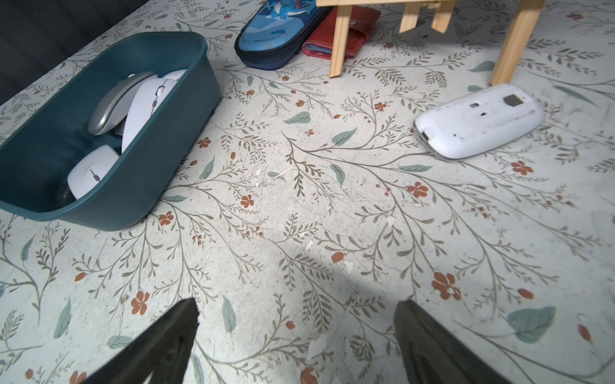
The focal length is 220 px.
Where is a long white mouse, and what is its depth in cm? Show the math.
Position in the image: (472, 124)
Opposite edges: (425, 142), (538, 101)
Size in pixels = √((538 − 425)² + (142 − 101)²) = 120 px
Actual size ≈ 10.8 cm
Depth = focal length × actual size ÷ size in pixels = 220 × 10.8 ÷ 120 = 19.8 cm
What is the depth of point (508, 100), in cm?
19.8
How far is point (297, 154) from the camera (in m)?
0.240
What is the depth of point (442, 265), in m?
0.166
